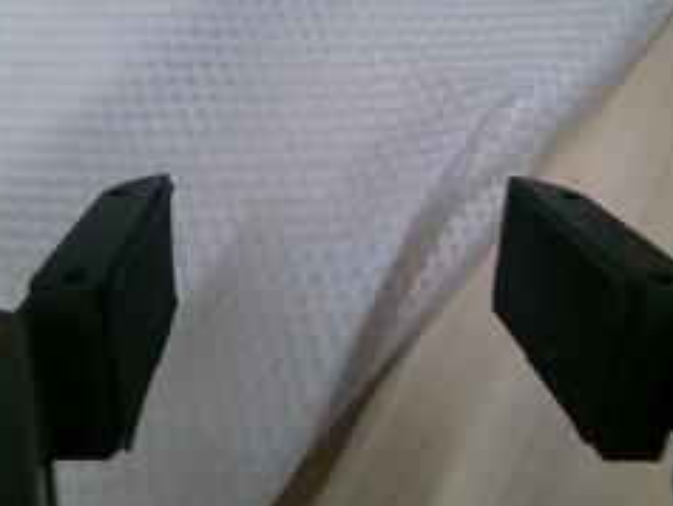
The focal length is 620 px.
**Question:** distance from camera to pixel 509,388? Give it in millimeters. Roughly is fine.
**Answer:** 138 millimetres

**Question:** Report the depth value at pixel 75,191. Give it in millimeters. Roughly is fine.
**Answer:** 137 millimetres

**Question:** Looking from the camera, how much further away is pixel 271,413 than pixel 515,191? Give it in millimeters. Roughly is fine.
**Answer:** 27 millimetres

